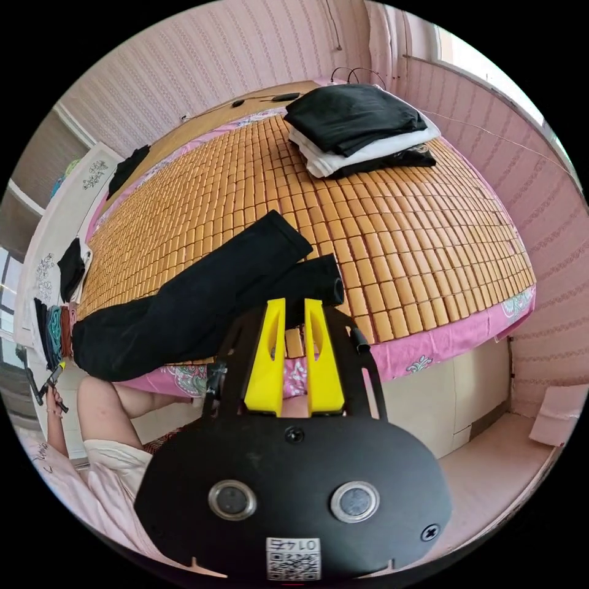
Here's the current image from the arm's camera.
Prompt: I want to know how far the spot at x=413, y=343 is from the camera. Report lengths in centimeters. Roughly is fine. Don't use digits.
Response: eighteen centimetres

Prompt: please estimate depth for the spot at x=323, y=183
Report lengths in centimeters. Roughly is fine. Don't use digits.
Response: twenty-five centimetres

Prompt: Which of the spot at x=178, y=168 and the spot at x=291, y=388 is at the front, depth-wise?
Response: the spot at x=291, y=388

Prompt: What's the distance to the spot at x=392, y=208 from the camera position? Report lengths in centimeters. Roughly is fine. Don't use digits.
Response: twenty-two centimetres

Prompt: Compute the norm of the vector from the spot at x=261, y=370 to the spot at x=291, y=388. Report lengths in centimeters. Roughly is fine. Don't use digits.
Response: fifteen centimetres

